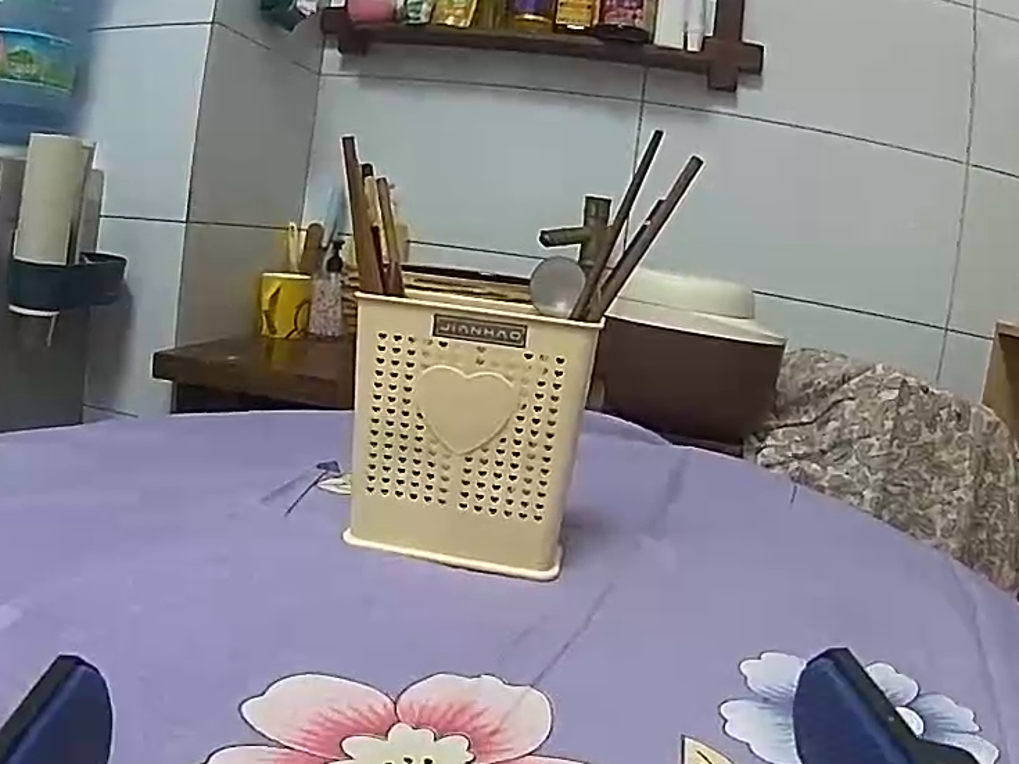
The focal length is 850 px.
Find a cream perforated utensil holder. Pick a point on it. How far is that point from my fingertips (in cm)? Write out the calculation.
Where the fingertips would meet: pixel (460, 649), depth ~ 12.9 cm
Cream perforated utensil holder: pixel (469, 393), depth ~ 48.4 cm
Ahead = object depth - fingertip depth = 48.4 - 12.9 = 35.5 cm
Right of the fingertips ~ 0.8 cm
Down from the fingertips ~ -4.9 cm
Straight-line distance = sqrt(ahead**2 + right**2 + down**2) = sqrt(35.5**2 + 0.8**2 + (-4.9)**2) = 35.8 cm
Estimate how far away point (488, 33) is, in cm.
132.4
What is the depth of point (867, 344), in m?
1.353
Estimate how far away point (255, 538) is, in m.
0.504
